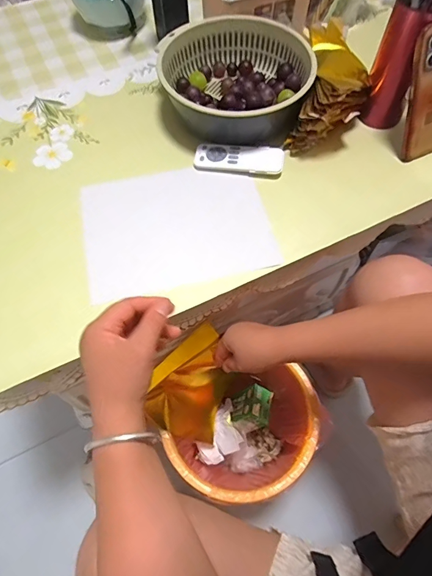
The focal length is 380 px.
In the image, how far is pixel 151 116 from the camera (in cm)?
60.7

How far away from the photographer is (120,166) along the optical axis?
1.880 ft

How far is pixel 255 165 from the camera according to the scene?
0.544 m

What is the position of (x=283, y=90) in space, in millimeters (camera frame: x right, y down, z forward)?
(104, -304, 587)

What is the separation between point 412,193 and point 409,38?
0.639 feet

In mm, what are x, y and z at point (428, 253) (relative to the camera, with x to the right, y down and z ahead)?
(539, -88, 969)

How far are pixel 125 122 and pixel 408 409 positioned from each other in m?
0.575

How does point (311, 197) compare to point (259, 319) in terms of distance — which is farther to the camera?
point (259, 319)

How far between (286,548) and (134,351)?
281mm

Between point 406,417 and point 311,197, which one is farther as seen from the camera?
point 311,197

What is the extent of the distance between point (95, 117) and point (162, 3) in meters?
0.224

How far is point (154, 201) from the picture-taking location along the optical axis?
1.767ft

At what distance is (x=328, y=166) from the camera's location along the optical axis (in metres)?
0.563

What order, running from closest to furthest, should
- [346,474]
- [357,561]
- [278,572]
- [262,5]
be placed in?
[278,572], [357,561], [262,5], [346,474]

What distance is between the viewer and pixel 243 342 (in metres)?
0.487

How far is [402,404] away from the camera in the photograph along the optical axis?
1.518 ft

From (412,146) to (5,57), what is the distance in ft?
2.322

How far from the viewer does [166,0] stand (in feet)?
2.062

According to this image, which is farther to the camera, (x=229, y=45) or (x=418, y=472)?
(x=229, y=45)

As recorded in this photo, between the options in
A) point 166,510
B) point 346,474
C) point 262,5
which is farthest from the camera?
point 346,474

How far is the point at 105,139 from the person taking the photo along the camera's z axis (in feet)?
1.943

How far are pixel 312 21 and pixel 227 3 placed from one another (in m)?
0.184

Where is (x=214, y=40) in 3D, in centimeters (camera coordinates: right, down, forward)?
(-0.2, -39.4, 60.8)
